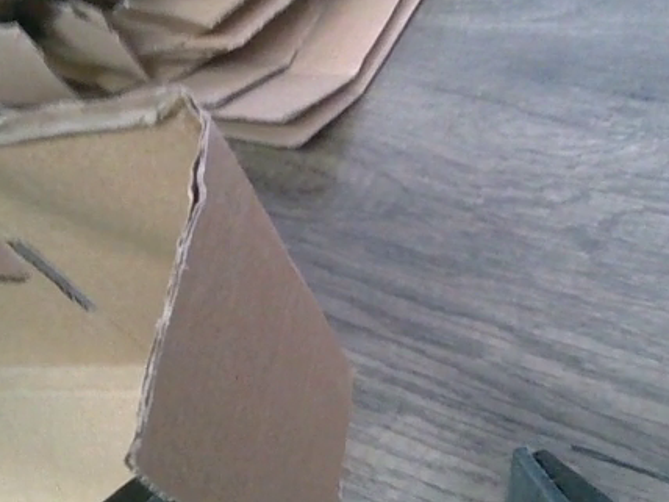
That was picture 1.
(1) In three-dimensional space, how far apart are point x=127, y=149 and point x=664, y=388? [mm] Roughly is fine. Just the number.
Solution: 170
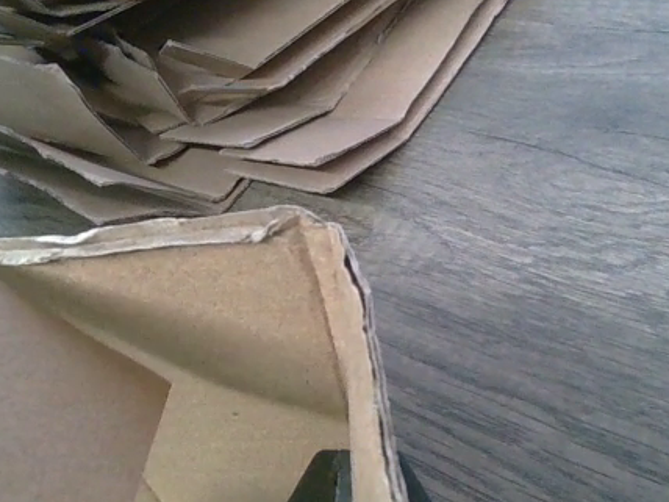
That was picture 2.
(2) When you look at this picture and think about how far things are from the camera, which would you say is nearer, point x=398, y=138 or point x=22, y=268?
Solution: point x=22, y=268
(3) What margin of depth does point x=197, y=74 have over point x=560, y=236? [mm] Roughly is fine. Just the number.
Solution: 71
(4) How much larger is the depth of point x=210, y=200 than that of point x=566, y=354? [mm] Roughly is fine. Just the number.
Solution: 86
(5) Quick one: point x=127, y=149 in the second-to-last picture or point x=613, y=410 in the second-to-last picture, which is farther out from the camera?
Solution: point x=613, y=410 in the second-to-last picture
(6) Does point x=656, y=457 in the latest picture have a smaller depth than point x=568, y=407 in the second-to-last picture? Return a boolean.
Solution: true
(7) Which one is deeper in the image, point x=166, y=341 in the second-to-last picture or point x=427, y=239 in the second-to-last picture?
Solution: point x=427, y=239 in the second-to-last picture
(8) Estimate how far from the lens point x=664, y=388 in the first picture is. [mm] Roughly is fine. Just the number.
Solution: 184
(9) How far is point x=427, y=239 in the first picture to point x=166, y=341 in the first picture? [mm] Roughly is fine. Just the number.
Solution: 168
